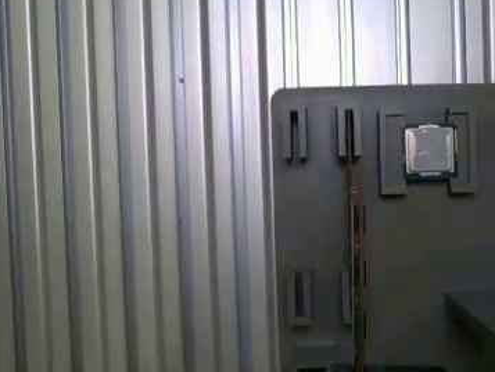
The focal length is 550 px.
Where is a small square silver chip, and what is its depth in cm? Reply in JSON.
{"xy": [427, 142], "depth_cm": 36.3}
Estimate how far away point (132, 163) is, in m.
0.381
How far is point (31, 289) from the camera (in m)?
0.382
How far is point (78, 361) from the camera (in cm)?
38.7
